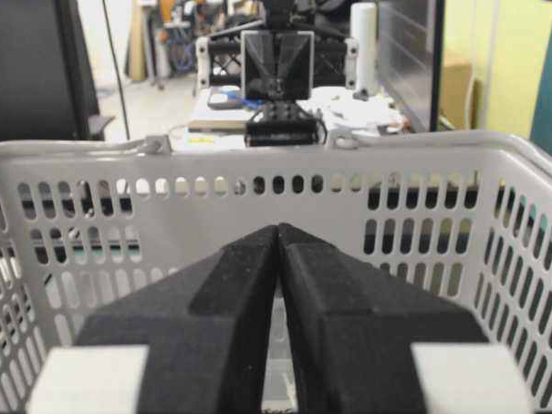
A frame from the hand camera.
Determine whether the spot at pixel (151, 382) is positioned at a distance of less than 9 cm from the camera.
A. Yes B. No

A

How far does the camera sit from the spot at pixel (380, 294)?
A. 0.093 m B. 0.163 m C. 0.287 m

A

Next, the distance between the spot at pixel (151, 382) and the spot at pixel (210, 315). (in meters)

0.017 m

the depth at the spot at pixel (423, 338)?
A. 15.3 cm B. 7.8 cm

B

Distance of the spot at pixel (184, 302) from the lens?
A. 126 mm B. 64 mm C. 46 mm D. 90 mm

D

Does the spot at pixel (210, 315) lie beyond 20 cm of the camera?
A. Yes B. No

B

